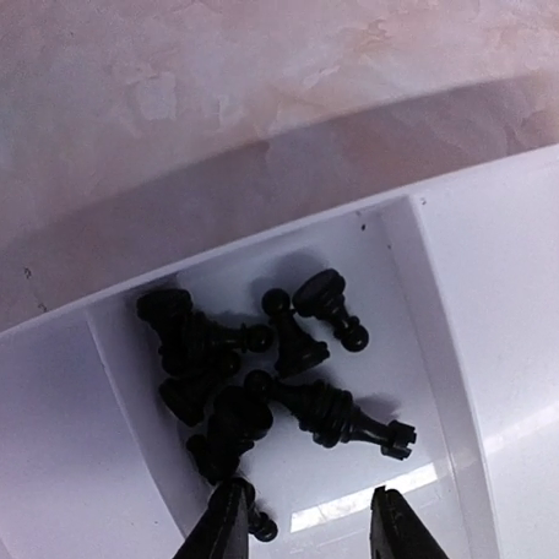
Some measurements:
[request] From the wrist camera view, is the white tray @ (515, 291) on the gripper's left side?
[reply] no
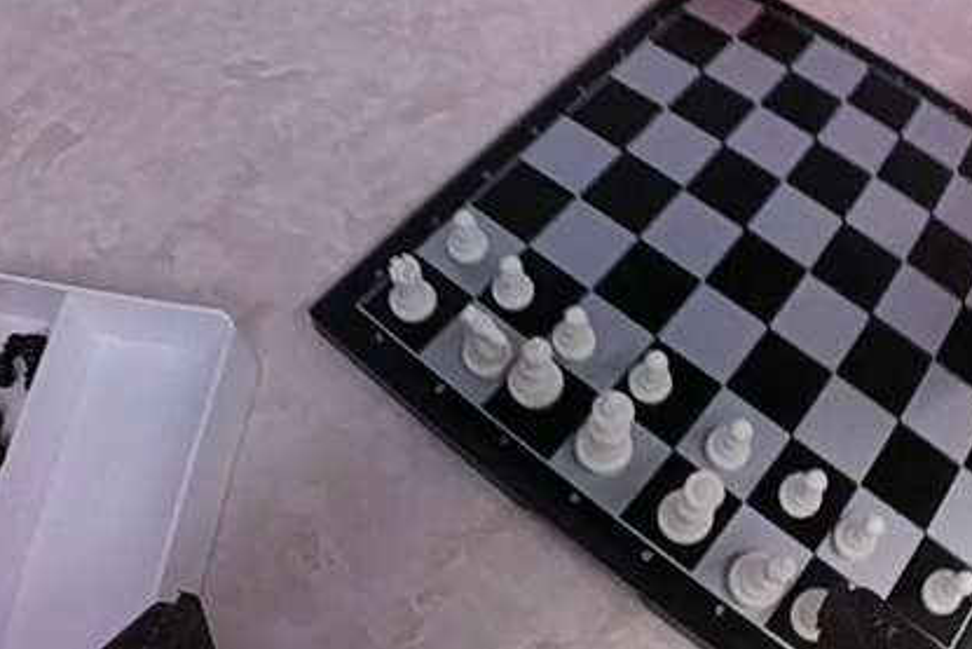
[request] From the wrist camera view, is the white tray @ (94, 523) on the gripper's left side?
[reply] yes
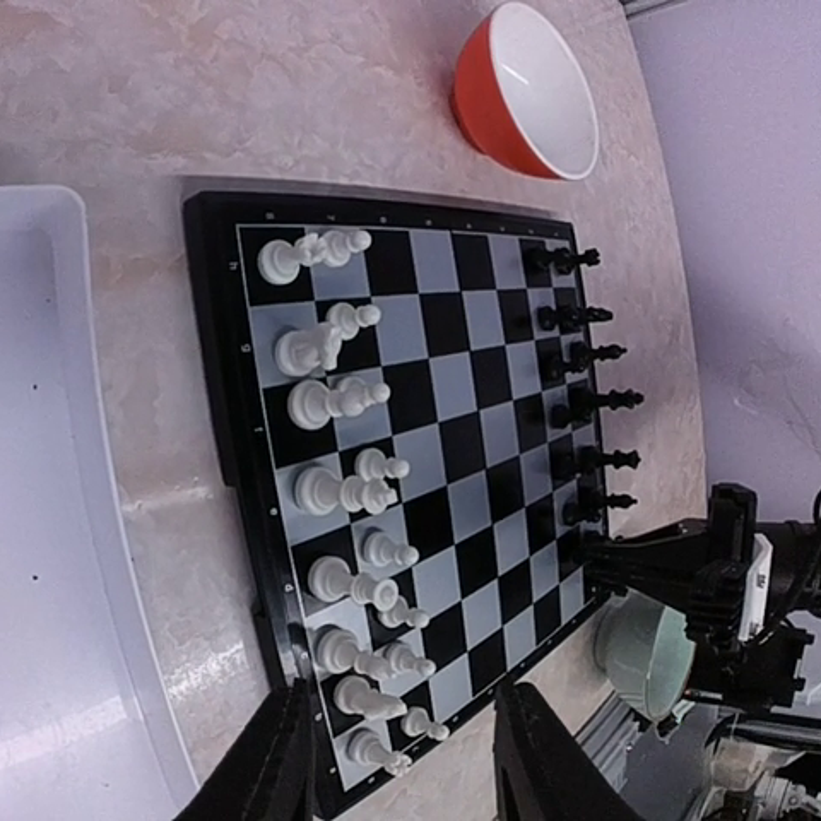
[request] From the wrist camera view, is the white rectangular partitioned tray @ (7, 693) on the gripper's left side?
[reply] yes
